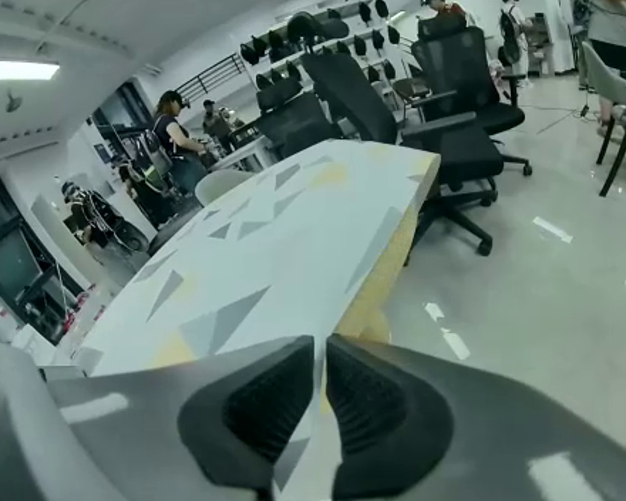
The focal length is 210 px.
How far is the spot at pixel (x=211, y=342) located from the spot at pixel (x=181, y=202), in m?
Roughly 5.282 meters
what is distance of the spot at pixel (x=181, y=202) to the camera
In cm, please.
Roughly 441.3 centimeters
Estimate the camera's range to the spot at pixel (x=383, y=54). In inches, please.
Roughly 81.7 inches
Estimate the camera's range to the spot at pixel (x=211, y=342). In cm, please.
Roughly 16.4 centimeters
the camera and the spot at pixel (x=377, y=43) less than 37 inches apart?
No
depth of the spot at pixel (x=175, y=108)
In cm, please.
Roughly 155.0 centimeters
